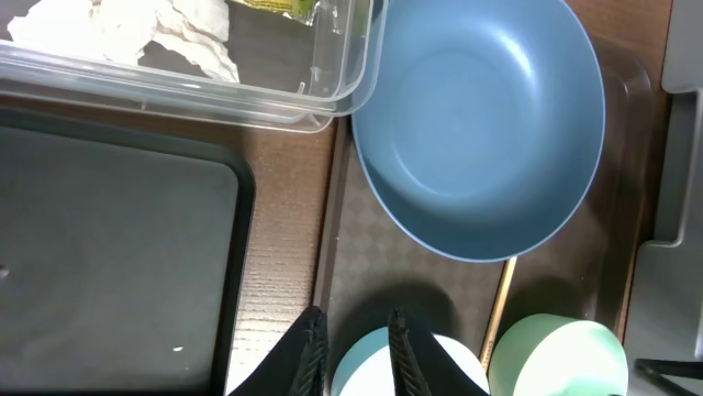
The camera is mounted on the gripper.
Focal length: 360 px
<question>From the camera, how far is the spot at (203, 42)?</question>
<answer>approx. 21.3 centimetres</answer>
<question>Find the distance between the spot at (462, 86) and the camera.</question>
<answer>approx. 28.1 centimetres</answer>
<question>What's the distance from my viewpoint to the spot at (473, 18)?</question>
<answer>approx. 26.6 centimetres</answer>
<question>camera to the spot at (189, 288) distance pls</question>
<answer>approx. 23.8 centimetres</answer>
